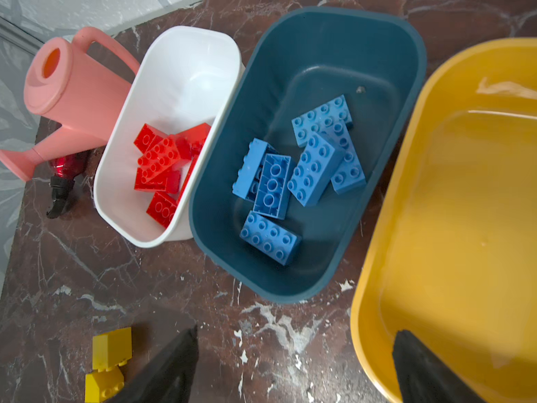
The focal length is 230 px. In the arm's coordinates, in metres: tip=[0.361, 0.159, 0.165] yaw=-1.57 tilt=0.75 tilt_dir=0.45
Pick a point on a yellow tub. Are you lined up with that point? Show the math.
Yellow tub: at (496, 269)
Going straight down, the gripper lands at: (347, 289)
Offset right in the picture ≈ 0.123 m
Offset up in the picture ≈ 0.020 m
Picture right, in the arm's axes = (cos(yaw), sin(yaw)) = (cos(-1.57), sin(-1.57)) = (0.001, -1.000)
Picture up, in the arm's axes = (-sin(yaw), cos(yaw)) = (1.000, 0.001)
Move = offset right × picture right + offset up × picture up = 0.123 × (0.001, -1.000) + 0.020 × (1.000, 0.001) = (0.020, -0.123) m
Target = tip + move = (0.361, 0.159) + (0.020, -0.123) = (0.381, 0.036) m
Length of the move = √(0.020² + (-0.123)²) = 0.125 m
Lined up (within 0.02 m)? 0.125 ≥ 0.02, so no
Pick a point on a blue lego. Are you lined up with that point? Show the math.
Blue lego: at (263, 234)
Going straight down, the gripper lands at: (347, 289)
Offset right in the picture ≈ -0.084 m
Offset up in the picture ≈ 0.054 m
Picture right, in the arm's axes = (cos(yaw), sin(yaw)) = (cos(-1.57), sin(-1.57)) = (0.001, -1.000)
Picture up, in the arm's axes = (-sin(yaw), cos(yaw)) = (1.000, 0.001)
Move = offset right × picture right + offset up × picture up = -0.084 × (0.001, -1.000) + 0.054 × (1.000, 0.001) = (0.054, 0.084) m
Target = tip + move = (0.361, 0.159) + (0.054, 0.084) = (0.415, 0.243) m
Length of the move = √(0.054² + 0.084²) = 0.100 m
Lined up (within 0.02 m)? 0.100 ≥ 0.02, so no
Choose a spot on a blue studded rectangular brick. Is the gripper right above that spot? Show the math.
Blue studded rectangular brick: at (331, 112)
Going straight down, the gripper lands at: (347, 289)
Offset right in the picture ≈ -0.005 m
Offset up in the picture ≈ 0.176 m
Picture right, in the arm's axes = (cos(yaw), sin(yaw)) = (cos(-1.57), sin(-1.57)) = (0.001, -1.000)
Picture up, in the arm's axes = (-sin(yaw), cos(yaw)) = (1.000, 0.001)
Move = offset right × picture right + offset up × picture up = -0.005 × (0.001, -1.000) + 0.176 × (1.000, 0.001) = (0.176, 0.005) m
Target = tip + move = (0.361, 0.159) + (0.176, 0.005) = (0.537, 0.164) m
Length of the move = √(0.176² + 0.005²) = 0.176 m
Lined up (within 0.02 m)? 0.176 ≥ 0.02, so no
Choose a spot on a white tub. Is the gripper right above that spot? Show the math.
White tub: at (192, 67)
Going straight down, the gripper lands at: (347, 289)
Offset right in the picture ≈ -0.203 m
Offset up in the picture ≈ 0.283 m
Picture right, in the arm's axes = (cos(yaw), sin(yaw)) = (cos(-1.57), sin(-1.57)) = (0.001, -1.000)
Picture up, in the arm's axes = (-sin(yaw), cos(yaw)) = (1.000, 0.001)
Move = offset right × picture right + offset up × picture up = -0.203 × (0.001, -1.000) + 0.283 × (1.000, 0.001) = (0.283, 0.203) m
Target = tip + move = (0.361, 0.159) + (0.283, 0.203) = (0.644, 0.362) m
Length of the move = √(0.283² + 0.203²) = 0.348 m
Lined up (within 0.02 m)? 0.348 ≥ 0.02, so no
